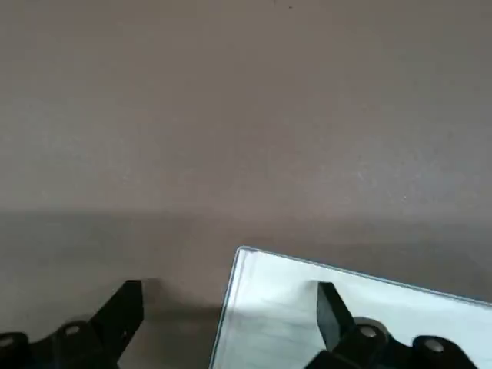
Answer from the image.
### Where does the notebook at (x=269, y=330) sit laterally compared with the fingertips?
1.9 cm right

